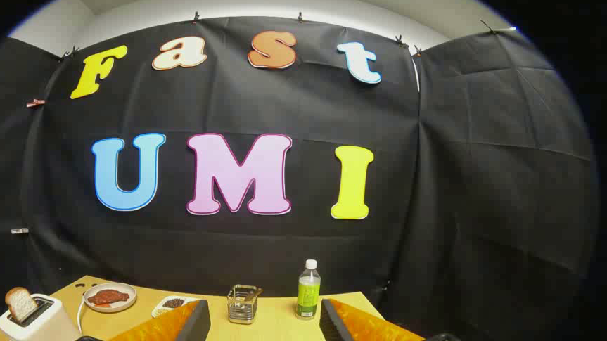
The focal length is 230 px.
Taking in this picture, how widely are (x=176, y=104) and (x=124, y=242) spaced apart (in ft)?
2.16

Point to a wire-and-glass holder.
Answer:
[243, 304]

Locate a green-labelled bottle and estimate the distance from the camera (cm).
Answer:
[308, 290], 55.1 cm

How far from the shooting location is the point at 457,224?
766mm

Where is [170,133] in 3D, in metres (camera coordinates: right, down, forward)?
(-0.481, -0.177, 0.751)

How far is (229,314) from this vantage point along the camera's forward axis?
505 millimetres

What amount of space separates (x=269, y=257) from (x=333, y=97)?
77.8cm

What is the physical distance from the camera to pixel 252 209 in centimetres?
79.5

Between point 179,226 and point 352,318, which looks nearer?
point 352,318

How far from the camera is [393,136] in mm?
981

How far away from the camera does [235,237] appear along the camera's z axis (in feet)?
2.53

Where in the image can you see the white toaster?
[43, 327]

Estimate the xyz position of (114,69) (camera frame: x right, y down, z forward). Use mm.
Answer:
(-830, -616, 712)

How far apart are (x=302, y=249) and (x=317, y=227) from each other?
11.3 centimetres

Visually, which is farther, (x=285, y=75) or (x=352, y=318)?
(x=285, y=75)

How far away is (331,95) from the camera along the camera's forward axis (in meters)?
0.92

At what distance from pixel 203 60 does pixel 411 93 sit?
3.205 ft

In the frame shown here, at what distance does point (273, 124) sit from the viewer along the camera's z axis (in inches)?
33.41

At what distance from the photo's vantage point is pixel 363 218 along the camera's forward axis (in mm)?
908

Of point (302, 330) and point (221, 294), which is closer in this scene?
point (302, 330)
